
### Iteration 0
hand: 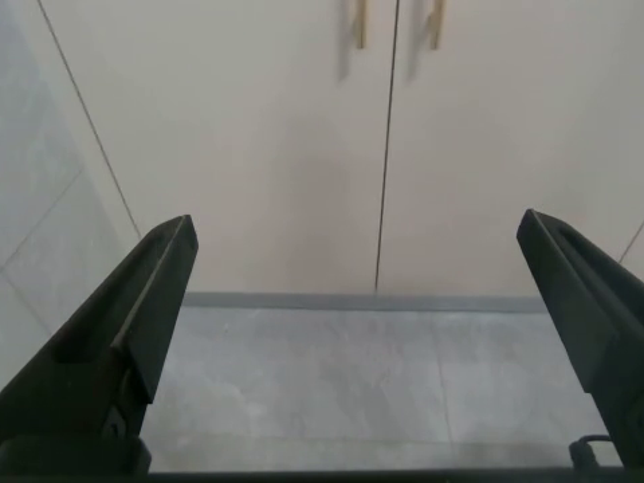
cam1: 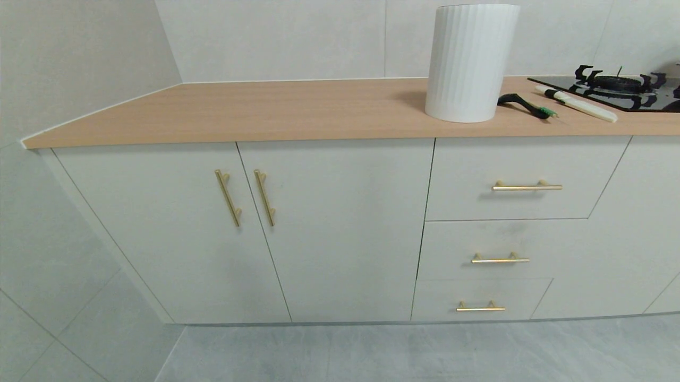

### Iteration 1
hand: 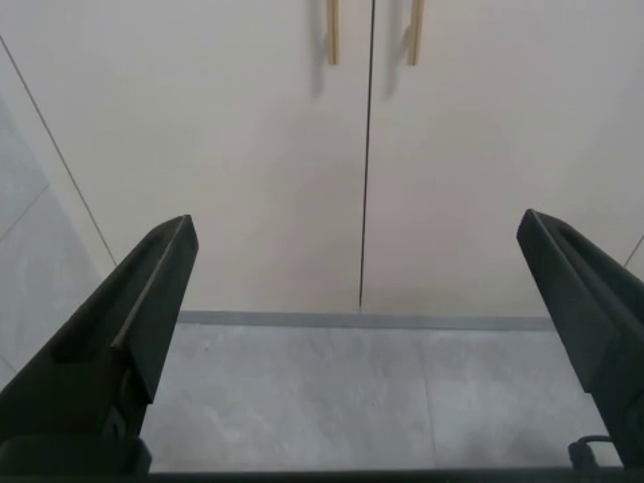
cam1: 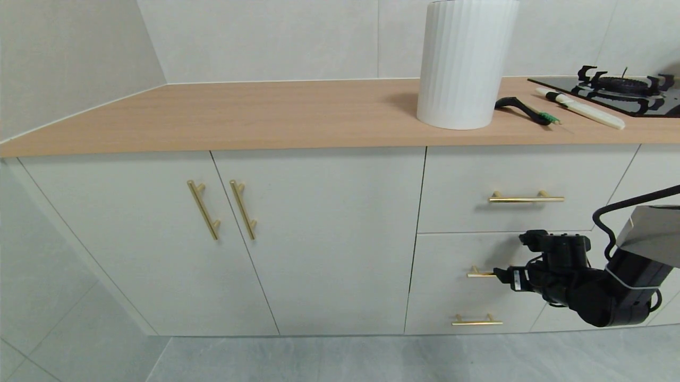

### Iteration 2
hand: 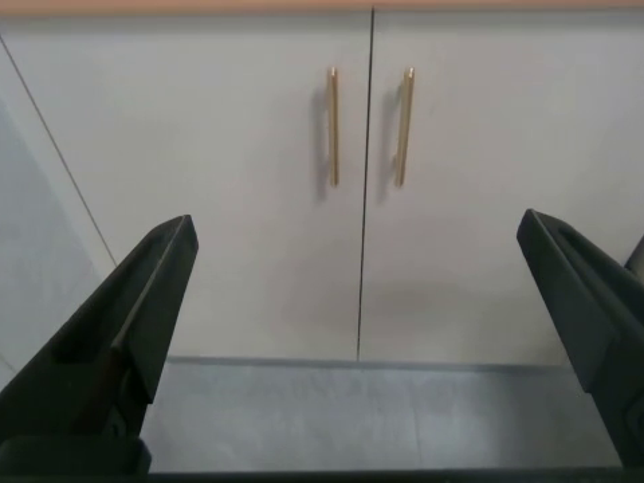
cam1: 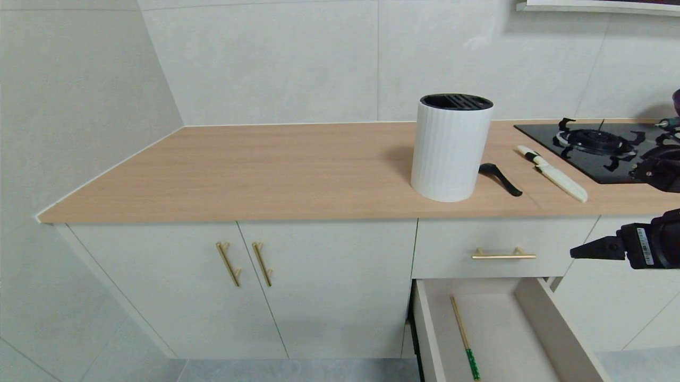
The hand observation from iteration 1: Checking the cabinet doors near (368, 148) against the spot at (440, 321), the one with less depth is the cabinet doors near (368, 148).
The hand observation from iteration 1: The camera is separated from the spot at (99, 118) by 19.7 in.
